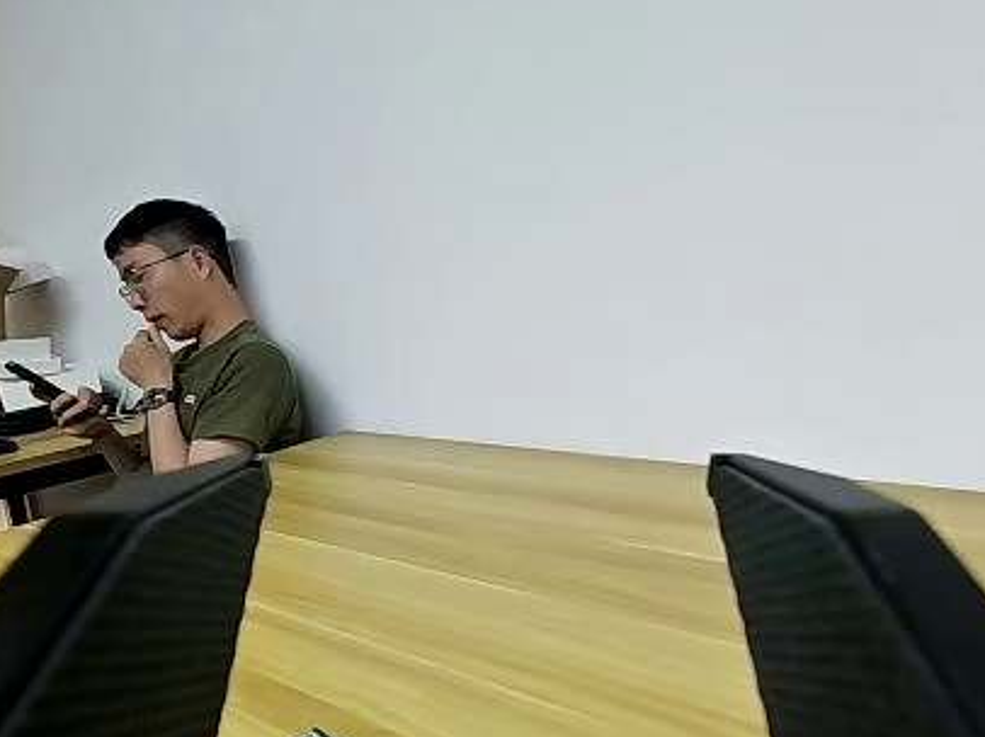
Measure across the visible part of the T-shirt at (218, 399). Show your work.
Real size ≈ 20.2 cm
Edge pixels: (177, 413), (294, 374)
Apparent size = √((294 − 177)² + (413 − 374)²) = 123 px
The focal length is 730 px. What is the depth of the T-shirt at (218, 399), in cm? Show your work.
Distance from the camera = focal length × real size / apparent size = 730 × 20.2 / 123 = 119.9 cm
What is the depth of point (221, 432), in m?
1.136
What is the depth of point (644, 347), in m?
0.868
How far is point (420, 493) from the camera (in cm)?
86.1
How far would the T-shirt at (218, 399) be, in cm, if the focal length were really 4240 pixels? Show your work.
Distance from the camera = focal length × real size / apparent size = 4240 × 20.2 / 123 = 696.3 cm
